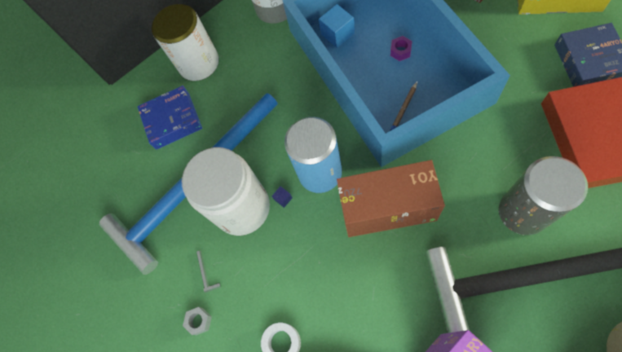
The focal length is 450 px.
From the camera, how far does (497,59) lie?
70.8cm

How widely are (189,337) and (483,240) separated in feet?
1.405

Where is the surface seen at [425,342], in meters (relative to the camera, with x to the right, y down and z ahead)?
(0.147, 0.215, 0.576)

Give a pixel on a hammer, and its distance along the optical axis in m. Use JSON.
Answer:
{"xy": [519, 277], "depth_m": 0.566}

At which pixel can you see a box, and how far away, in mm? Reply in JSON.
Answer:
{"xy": [599, 131], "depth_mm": 611}

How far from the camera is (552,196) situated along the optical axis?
50.1 cm

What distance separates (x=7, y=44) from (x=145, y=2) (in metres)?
0.353

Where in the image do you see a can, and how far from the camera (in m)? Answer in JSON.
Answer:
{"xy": [314, 153], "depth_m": 0.558}

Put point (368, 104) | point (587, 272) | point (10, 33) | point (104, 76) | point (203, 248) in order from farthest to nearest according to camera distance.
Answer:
point (10, 33) → point (104, 76) → point (368, 104) → point (203, 248) → point (587, 272)

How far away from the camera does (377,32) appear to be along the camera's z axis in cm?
75.2

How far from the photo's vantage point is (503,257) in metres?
0.601

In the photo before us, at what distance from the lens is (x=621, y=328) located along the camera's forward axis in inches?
20.86

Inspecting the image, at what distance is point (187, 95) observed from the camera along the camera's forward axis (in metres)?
0.730

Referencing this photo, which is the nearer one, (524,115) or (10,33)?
(524,115)

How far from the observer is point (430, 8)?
2.265 feet

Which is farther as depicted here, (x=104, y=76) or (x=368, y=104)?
(x=104, y=76)

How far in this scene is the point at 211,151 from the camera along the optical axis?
56.4 centimetres

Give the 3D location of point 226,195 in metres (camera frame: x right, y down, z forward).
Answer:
(-0.103, 0.024, 0.539)

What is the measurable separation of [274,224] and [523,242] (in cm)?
34.5

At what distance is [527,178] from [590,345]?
0.230 metres
